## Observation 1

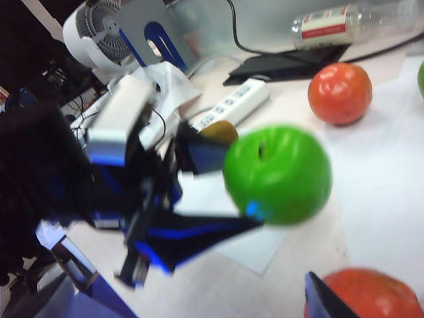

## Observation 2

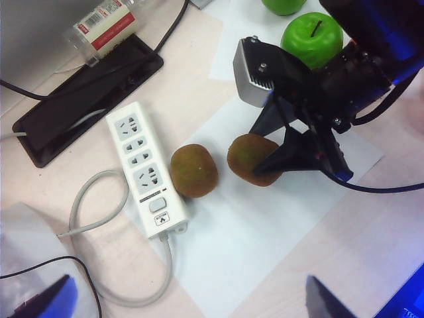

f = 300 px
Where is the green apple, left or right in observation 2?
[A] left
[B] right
B
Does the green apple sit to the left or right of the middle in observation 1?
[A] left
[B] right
B
